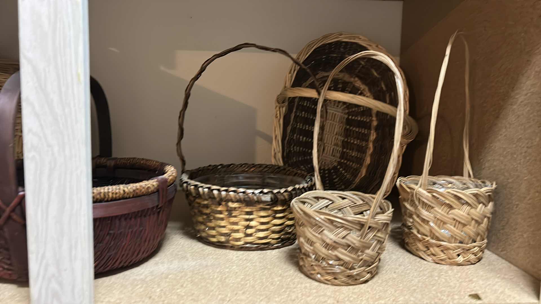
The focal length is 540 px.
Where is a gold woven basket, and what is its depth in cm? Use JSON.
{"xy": [447, 200], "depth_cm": 80.7}
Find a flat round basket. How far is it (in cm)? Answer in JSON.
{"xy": [242, 192], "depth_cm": 84.3}
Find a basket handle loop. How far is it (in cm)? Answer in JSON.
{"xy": [396, 125], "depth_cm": 73.6}
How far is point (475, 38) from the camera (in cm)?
92.6
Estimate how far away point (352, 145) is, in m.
1.164
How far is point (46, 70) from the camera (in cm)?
64.8
